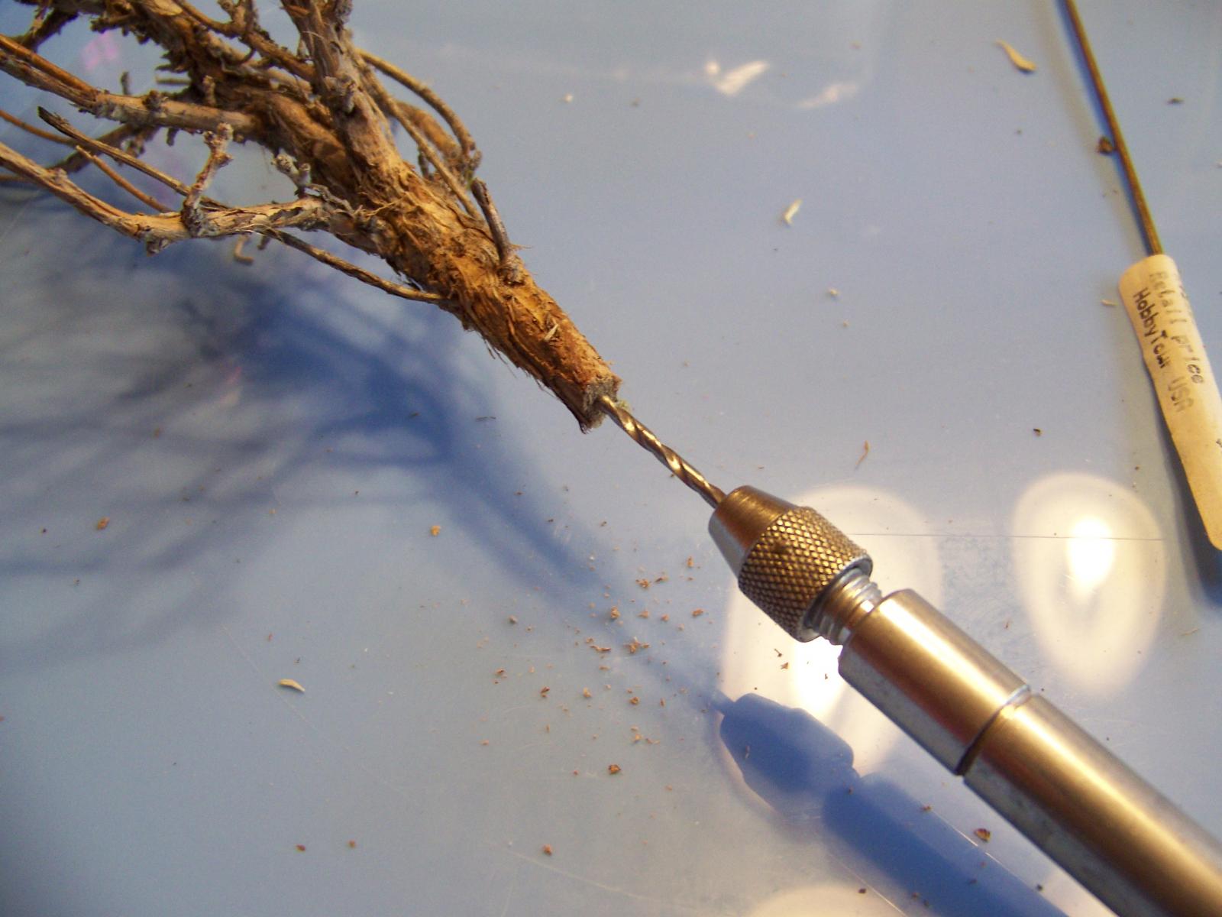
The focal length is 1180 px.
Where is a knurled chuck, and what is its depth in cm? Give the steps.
Position in the image: (783, 555)
Edges: (721, 500), (828, 594)
Span in the image = √((828 − 721)² + (594 − 500)²) = 142 px
Physical span ≈ 1.1 cm
Distance from the camera = focal length × physical span / span in the image = 1180 × 1.1 / 142 = 9.1 cm
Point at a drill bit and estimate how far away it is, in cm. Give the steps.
Position in the image: (660, 450)
Edges: (600, 397), (720, 501)
Span in the image = √((720 − 600)² + (501 − 397)²) = 159 px
Physical span ≈ 1.4 cm
Distance from the camera = focal length × physical span / span in the image = 1180 × 1.4 / 159 = 10.4 cm
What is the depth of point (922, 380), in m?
0.126
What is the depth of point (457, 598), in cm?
11.5
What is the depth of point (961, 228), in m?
0.137
